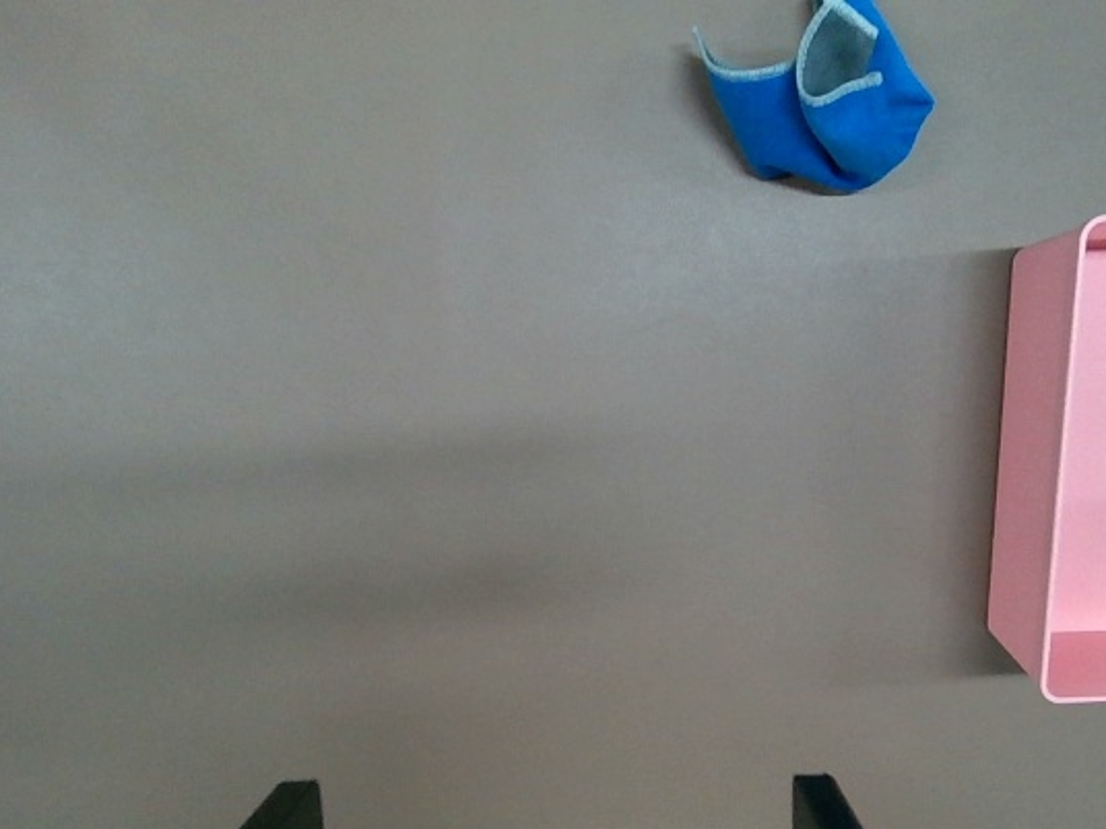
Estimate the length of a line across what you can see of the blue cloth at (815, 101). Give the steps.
Real span: about 12.7 cm
Opposite edges: (729, 122), (918, 78)
Apparent span = sqrt((918 - 729)^2 + (122 - 78)^2) = 194 px
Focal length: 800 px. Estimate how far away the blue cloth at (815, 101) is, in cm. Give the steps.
Distance from the camera = focal length * real span / apparent span = 800 * 12.7 / 194 = 52.4 cm
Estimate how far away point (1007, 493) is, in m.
0.60
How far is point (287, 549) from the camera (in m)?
0.62
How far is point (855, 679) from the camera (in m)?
0.65
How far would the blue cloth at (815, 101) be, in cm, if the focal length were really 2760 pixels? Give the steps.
Distance from the camera = focal length * real span / apparent span = 2760 * 12.7 / 194 = 180.7 cm
